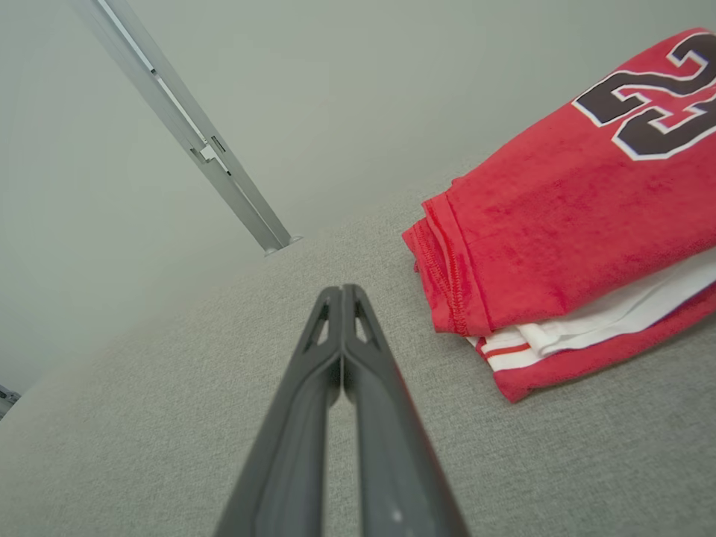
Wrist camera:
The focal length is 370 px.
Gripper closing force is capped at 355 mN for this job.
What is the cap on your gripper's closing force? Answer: 355 mN
Where along the depth axis is the point at column 600, row 341, counting from the camera, in cm? Answer: Approximately 19.4 centimetres
The point at column 63, row 236 is less than 50 centimetres from camera, true? Answer: Nope
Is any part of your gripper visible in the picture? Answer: Yes, its fingers are.
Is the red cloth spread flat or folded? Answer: The red cloth is folded.
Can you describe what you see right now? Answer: My grey gripper fingers point over a grey fabric-like surface with red and white cloth on the right, and a pale wall with a metal strip lies behind.
distance camera the point near column 597, row 208
Use cm. Answer: Approximately 20.7 centimetres
